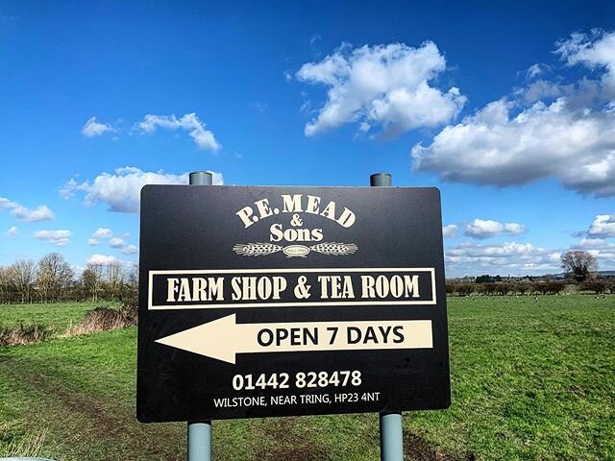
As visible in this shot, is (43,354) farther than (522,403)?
Yes

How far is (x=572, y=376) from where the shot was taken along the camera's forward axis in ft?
35.6

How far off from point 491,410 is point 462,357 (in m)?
4.84

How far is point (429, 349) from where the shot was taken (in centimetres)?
309

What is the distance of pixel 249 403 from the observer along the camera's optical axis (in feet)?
9.45

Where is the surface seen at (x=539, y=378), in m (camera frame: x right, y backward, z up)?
(5.47, -10.87, -3.50)

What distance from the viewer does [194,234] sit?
2.98m

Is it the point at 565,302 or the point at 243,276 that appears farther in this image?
the point at 565,302

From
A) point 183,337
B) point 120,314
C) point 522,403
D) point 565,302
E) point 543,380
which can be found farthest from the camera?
point 565,302

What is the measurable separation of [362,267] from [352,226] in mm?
288

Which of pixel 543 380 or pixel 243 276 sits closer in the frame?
pixel 243 276

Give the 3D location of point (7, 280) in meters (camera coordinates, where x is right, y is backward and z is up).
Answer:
(-31.14, -47.81, -5.23)

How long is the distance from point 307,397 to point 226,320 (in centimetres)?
71

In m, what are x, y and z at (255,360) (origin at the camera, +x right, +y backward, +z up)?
(-0.33, -2.90, -0.82)

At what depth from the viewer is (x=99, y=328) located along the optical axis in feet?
72.9

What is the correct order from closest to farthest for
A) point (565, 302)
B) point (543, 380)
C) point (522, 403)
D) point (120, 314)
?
point (522, 403), point (543, 380), point (120, 314), point (565, 302)

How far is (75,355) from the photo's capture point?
15.9 meters

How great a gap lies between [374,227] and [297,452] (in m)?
4.91

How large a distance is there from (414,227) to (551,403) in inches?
307

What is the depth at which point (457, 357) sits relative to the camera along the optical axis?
44.1 ft

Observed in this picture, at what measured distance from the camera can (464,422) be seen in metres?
8.02

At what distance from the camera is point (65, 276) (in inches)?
1945

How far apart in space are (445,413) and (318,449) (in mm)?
2987
